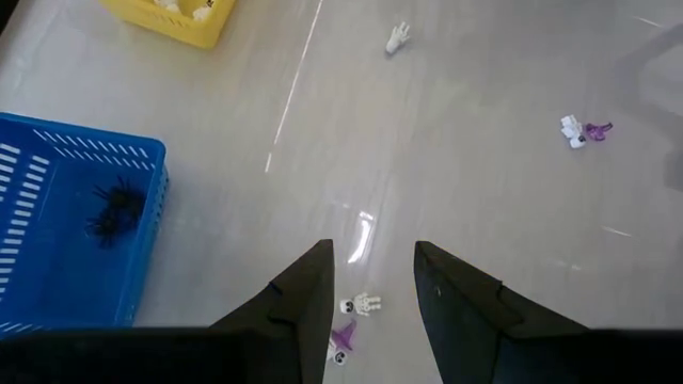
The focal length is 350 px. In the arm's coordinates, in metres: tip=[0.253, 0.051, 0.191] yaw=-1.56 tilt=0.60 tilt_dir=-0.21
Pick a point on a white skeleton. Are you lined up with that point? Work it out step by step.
White skeleton: pixel (364, 303)
Spot straight below the gripper: (323, 270)
Error right in the image ≈ 0.035 m
Error up in the image ≈ -0.028 m
Image right, in the arm's axes = (cos(yaw), sin(yaw)) = (cos(-1.56), sin(-1.56)) = (0.011, -1.000)
Image up, in the arm's axes = (-sin(yaw), cos(yaw)) = (1.000, 0.011)
Move = error right × image right + error up × image up = 0.035 × (0.011, -1.000) + (-0.028) × (1.000, 0.011) = (-0.028, -0.035) m
New position = tip + move = (0.253, 0.051) + (-0.028, -0.035) = (0.225, 0.016) m
Length of the move = √((-0.028)² + (-0.035)²) = 0.045 m
Lined up (within 0.02 m)? 0.045 ≥ 0.02, so no
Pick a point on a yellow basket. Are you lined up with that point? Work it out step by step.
Yellow basket: pixel (178, 20)
Spot straight below the gripper: (323, 270)
Error right in the image ≈ -0.122 m
Error up in the image ≈ 0.192 m
Image right, in the arm's axes = (cos(yaw), sin(yaw)) = (cos(-1.56), sin(-1.56)) = (0.011, -1.000)
Image up, in the arm's axes = (-sin(yaw), cos(yaw)) = (1.000, 0.011)
Move = error right × image right + error up × image up = -0.122 × (0.011, -1.000) + 0.192 × (1.000, 0.011) = (0.191, 0.124) m
New position = tip + move = (0.253, 0.051) + (0.191, 0.124) = (0.444, 0.175) m
Length of the move = √(0.191² + 0.124²) = 0.228 m
Lined up (within 0.02 m)? 0.228 ≥ 0.02, so no
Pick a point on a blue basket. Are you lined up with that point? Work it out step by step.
Blue basket: pixel (72, 282)
Spot straight below the gripper: (323, 270)
Error right in the image ≈ -0.194 m
Error up in the image ≈ -0.010 m
Image right, in the arm's axes = (cos(yaw), sin(yaw)) = (cos(-1.56), sin(-1.56)) = (0.011, -1.000)
Image up, in the arm's axes = (-sin(yaw), cos(yaw)) = (1.000, 0.011)
Move = error right × image right + error up × image up = -0.194 × (0.011, -1.000) + (-0.010) × (1.000, 0.011) = (-0.012, 0.194) m
New position = tip + move = (0.253, 0.051) + (-0.012, 0.194) = (0.241, 0.245) m
Length of the move = √((-0.012)² + 0.194²) = 0.194 m
Lined up (within 0.02 m)? 0.194 ≥ 0.02, so no
